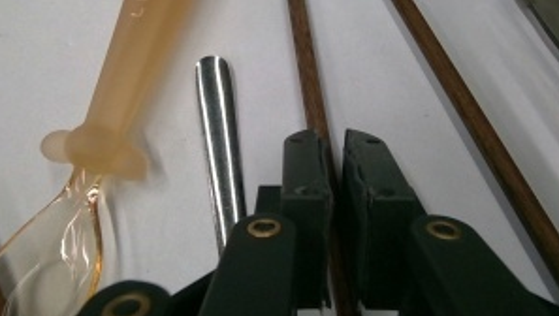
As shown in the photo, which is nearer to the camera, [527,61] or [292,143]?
[292,143]

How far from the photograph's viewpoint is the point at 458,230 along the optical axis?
6.5 cm

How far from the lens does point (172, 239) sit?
0.109 meters

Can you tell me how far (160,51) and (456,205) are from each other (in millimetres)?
92

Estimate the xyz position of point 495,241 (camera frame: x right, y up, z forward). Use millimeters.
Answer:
(56, -22, 106)

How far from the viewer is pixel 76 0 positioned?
0.133 metres

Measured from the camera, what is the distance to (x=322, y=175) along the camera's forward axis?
78mm

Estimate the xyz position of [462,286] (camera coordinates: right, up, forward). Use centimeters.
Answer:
(2.4, -1.7, 5.4)

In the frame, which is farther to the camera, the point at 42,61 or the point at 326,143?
the point at 42,61

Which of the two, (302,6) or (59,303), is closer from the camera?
(59,303)

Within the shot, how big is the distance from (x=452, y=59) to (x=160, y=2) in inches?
3.42

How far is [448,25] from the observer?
4.85 inches

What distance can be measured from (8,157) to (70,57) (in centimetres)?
3.4

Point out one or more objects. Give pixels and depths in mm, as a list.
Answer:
- steel handle (215,134): 116 mm
- translucent orange silicone-handled spoon (130,49): 111 mm

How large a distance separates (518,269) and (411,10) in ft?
0.264

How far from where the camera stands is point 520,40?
0.397ft

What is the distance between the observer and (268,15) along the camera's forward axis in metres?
0.127

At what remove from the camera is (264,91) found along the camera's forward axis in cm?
12.0
